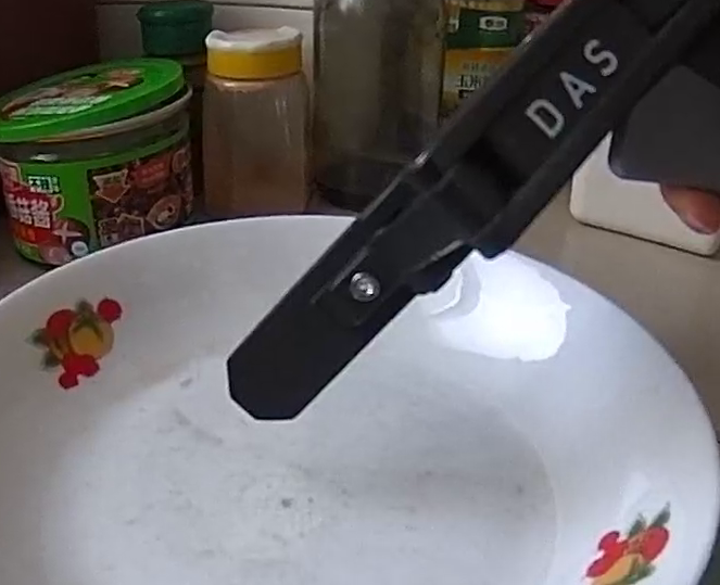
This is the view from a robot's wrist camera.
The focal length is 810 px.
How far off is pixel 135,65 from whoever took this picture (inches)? Roughly 16.1 in.
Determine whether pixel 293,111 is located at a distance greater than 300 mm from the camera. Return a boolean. True
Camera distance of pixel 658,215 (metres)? Roughly 0.417 m.
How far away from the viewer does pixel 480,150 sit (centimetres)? Roughly 13.3 cm.
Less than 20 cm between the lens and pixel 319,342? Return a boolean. True
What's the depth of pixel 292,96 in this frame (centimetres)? Roughly 40.3 cm.
